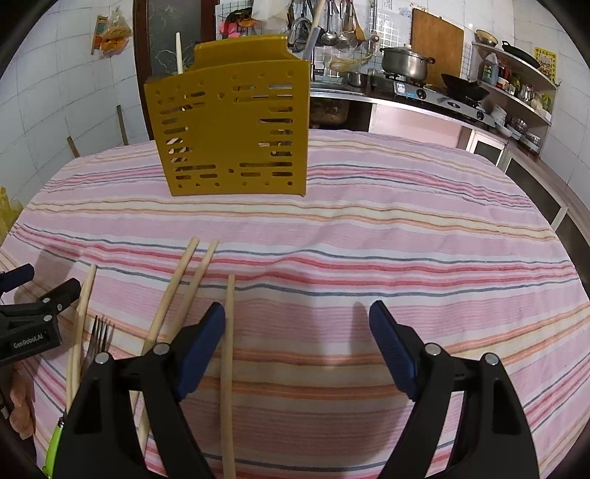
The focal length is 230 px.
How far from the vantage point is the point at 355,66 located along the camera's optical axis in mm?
1045

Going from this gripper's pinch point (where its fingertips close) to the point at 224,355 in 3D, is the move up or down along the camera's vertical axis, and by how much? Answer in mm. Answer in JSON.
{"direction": "down", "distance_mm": 27}

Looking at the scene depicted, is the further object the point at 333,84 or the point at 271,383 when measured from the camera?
the point at 333,84

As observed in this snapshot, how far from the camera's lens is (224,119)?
0.557 feet

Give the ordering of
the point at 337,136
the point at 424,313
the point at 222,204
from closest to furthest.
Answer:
the point at 424,313
the point at 222,204
the point at 337,136

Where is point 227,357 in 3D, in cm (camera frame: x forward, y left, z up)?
(11.1, 3.8, -6.4)

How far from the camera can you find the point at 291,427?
85 mm

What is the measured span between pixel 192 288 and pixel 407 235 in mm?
174

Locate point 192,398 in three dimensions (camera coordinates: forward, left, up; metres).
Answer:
(0.091, 0.056, -0.084)

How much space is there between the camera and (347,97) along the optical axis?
76.9 centimetres

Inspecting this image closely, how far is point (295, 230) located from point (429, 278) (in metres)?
0.112

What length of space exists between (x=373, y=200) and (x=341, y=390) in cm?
17.1

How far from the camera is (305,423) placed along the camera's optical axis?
8.7 cm

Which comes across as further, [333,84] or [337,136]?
[333,84]

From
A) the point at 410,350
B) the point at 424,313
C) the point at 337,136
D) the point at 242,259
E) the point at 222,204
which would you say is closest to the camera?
the point at 410,350

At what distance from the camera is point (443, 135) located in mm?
900

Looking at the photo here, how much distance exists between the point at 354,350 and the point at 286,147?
0.169 meters

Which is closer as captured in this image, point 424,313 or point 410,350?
point 410,350

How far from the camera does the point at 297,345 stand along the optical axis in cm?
11.8

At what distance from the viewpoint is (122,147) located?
0.352 metres

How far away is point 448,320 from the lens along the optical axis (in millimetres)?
123

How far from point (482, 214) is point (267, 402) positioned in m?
0.289

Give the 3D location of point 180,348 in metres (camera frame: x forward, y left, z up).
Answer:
(0.072, 0.044, -0.041)

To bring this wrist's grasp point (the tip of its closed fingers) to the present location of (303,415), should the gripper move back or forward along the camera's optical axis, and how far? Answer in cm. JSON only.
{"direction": "back", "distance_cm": 3.9}

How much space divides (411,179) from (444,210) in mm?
61

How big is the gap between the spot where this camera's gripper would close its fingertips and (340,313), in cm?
2.7

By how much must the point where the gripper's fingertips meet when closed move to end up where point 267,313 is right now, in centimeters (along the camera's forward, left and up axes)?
(0.2, 1.8, -0.6)
